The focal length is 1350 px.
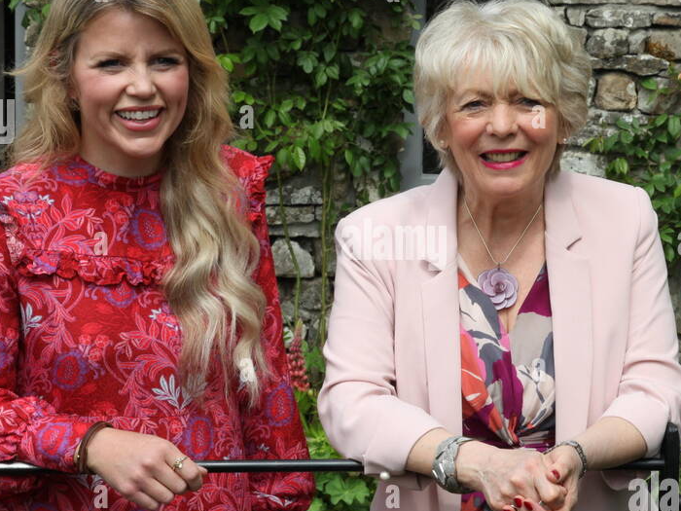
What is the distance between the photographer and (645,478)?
206 cm

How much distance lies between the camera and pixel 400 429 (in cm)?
186

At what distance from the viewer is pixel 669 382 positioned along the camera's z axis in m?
1.97

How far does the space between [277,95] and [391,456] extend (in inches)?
156

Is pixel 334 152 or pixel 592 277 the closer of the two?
pixel 592 277

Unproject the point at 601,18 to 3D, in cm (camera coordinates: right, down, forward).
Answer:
(111, -100, 572)

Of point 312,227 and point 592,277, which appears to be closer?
point 592,277

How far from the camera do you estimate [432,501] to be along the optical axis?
78.9 inches

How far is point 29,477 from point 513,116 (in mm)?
871

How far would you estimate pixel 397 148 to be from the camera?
5.74 meters

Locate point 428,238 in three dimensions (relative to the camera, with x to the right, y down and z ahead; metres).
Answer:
(0.14, -0.03, 2.08)

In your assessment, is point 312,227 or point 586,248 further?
point 312,227

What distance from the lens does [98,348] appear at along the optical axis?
1.96 metres

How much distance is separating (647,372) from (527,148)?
38 centimetres

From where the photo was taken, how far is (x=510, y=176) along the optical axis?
2.01 meters

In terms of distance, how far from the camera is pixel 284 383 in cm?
213

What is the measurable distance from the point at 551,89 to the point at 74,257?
29.4 inches

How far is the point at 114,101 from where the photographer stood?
2.01 metres

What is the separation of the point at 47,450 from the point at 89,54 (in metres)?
0.60

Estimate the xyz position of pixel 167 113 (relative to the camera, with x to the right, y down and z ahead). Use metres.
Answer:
(-0.26, -0.21, 2.04)

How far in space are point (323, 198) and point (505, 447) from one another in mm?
3756
